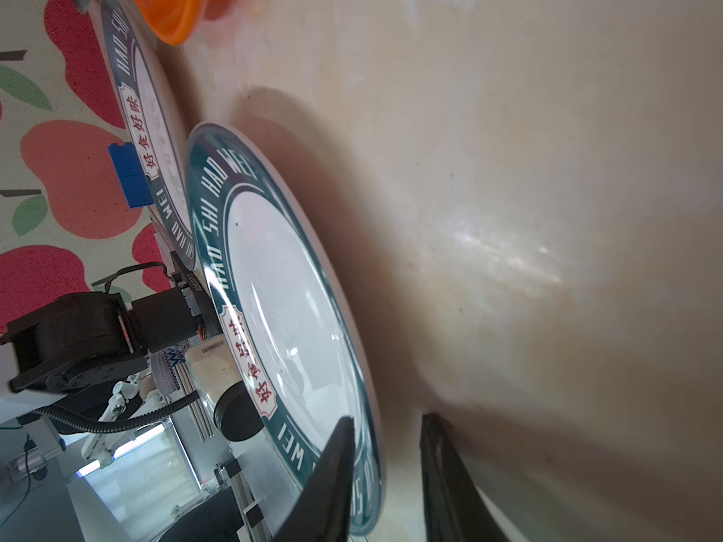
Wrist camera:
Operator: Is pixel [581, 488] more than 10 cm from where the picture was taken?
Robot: no
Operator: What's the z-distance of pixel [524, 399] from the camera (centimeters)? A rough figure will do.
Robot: 7
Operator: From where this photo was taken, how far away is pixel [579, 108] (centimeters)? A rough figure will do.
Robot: 4
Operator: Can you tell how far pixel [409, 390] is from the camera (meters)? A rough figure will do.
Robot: 0.10
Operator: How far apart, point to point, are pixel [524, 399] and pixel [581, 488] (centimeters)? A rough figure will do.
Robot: 2
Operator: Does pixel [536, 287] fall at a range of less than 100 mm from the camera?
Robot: yes
